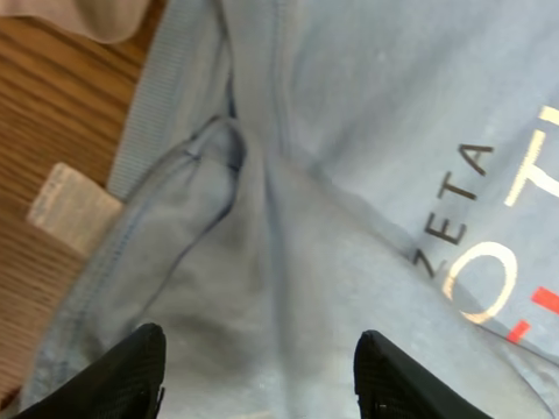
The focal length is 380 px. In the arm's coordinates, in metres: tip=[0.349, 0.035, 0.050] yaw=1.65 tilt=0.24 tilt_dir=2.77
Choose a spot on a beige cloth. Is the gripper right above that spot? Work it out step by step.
Beige cloth: at (105, 19)
Where the gripper would land: (246, 264)
Offset right in the picture ≈ -0.043 m
Offset up in the picture ≈ 0.085 m
Picture right, in the arm's axes = (cos(yaw), sin(yaw)) = (cos(1.65), sin(1.65)) = (-0.079, 0.997)
Picture up, in the arm's axes = (-sin(yaw), cos(yaw)) = (-0.997, -0.079)
Move = offset right · picture right + offset up · picture up = -0.043 · (-0.079, 0.997) + 0.085 · (-0.997, -0.079) = (-0.081, -0.050) m
Goal = tip + move = (0.349, 0.035) + (-0.081, -0.050) = (0.268, -0.015) m
Length of the move = √((-0.081)² + (-0.050)²) = 0.095 m
Lined up (within 0.02 m)? 0.095 ≥ 0.02, so no
